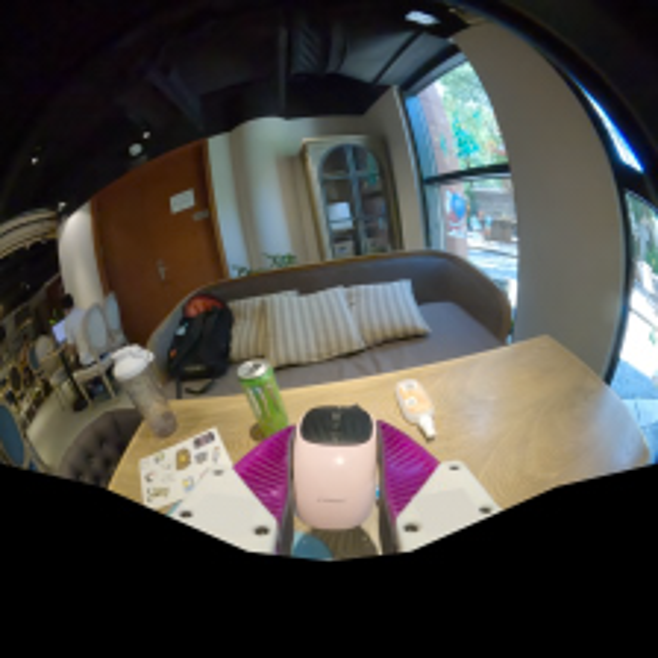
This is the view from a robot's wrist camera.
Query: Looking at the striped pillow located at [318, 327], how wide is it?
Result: 41.3 centimetres
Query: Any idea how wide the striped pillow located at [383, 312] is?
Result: 30.4 centimetres
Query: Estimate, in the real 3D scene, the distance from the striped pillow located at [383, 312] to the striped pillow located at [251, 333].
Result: 67.3 centimetres
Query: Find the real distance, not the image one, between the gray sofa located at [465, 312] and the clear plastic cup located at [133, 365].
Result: 136.7 centimetres
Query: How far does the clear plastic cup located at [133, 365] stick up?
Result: 20.6 centimetres
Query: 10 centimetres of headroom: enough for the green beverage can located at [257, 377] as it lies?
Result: No
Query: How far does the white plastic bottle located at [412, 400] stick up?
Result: 2.5 centimetres
